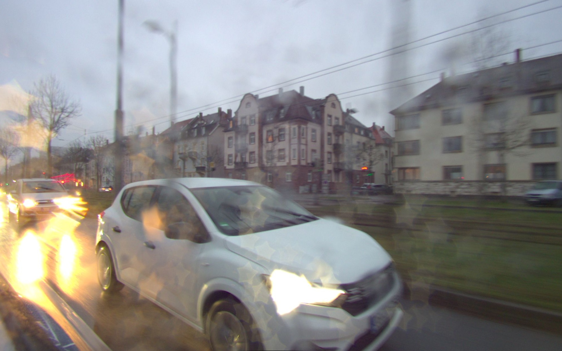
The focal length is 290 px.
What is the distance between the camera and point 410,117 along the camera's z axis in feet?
117

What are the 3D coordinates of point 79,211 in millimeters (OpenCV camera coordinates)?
(-9098, 1645, 13501)

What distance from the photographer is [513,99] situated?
2903 cm

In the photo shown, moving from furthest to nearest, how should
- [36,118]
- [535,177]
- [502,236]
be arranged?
1. [535,177]
2. [36,118]
3. [502,236]

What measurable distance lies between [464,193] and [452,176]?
7.23 ft

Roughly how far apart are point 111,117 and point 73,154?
5437 centimetres

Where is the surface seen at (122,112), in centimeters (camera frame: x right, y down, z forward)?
(-676, -265, 1279)

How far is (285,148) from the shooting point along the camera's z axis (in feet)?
159

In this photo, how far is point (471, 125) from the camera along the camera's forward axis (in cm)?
3125

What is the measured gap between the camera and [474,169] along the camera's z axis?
102 ft

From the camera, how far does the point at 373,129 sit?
257 feet

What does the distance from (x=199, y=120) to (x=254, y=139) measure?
1023 inches

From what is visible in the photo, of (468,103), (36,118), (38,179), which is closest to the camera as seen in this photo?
(38,179)

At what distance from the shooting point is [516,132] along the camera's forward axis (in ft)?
94.4

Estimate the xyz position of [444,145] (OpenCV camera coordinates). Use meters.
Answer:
(19.03, -3.18, 33.09)

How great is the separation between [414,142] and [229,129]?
1400 inches

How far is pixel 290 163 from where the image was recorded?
156 ft

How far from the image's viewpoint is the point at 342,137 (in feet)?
185

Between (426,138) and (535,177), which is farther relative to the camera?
(426,138)

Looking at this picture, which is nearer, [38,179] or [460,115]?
[38,179]

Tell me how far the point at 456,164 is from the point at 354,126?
1212 inches

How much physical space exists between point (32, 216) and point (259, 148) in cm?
4185

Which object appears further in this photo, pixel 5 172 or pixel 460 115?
pixel 5 172
